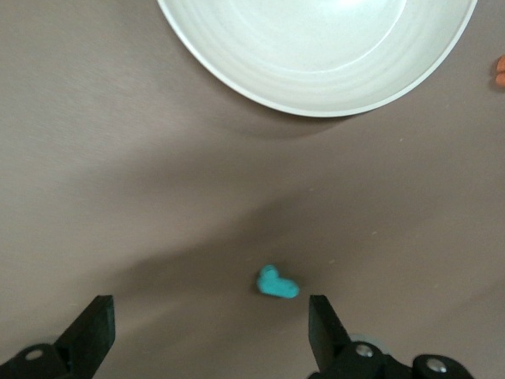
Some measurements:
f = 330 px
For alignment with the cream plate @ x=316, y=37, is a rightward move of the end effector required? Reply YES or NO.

YES

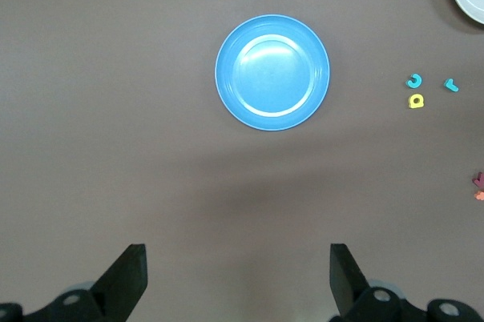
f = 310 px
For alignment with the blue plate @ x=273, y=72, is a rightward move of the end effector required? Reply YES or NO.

YES

